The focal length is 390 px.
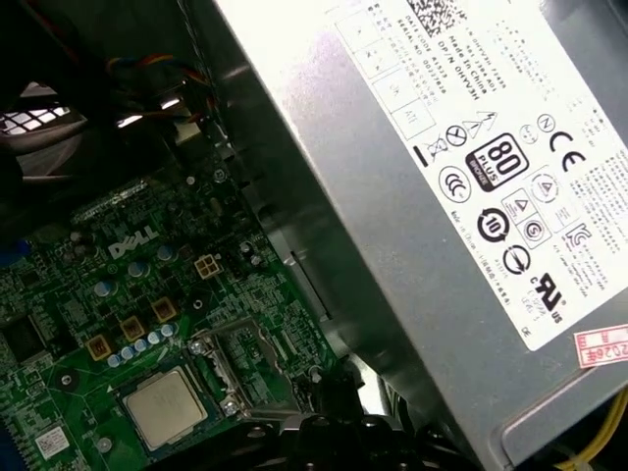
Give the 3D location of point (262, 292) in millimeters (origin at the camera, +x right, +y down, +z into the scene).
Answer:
(-28, 29, 210)

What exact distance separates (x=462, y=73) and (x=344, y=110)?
0.087 ft

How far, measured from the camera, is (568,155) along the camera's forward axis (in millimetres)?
80

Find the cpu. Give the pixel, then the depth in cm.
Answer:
(164, 406), 19.4 cm

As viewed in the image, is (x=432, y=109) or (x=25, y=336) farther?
(x=25, y=336)

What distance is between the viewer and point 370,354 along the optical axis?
0.468 ft

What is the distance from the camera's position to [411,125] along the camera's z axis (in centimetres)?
7.8

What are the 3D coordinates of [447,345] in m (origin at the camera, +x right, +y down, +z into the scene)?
(0.026, 0.020, 0.074)

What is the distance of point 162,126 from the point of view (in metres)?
0.18

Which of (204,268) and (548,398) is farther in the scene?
(204,268)

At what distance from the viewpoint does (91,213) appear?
20.6 cm

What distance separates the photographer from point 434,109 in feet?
0.26

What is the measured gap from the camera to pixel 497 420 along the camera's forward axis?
7.3 cm

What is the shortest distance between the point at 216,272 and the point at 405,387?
12.2cm

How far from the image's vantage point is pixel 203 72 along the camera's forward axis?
0.14 metres

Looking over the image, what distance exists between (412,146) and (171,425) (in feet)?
0.61

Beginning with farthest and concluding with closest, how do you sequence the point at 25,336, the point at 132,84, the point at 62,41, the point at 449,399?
the point at 25,336 → the point at 132,84 → the point at 62,41 → the point at 449,399

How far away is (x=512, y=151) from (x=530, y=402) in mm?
50
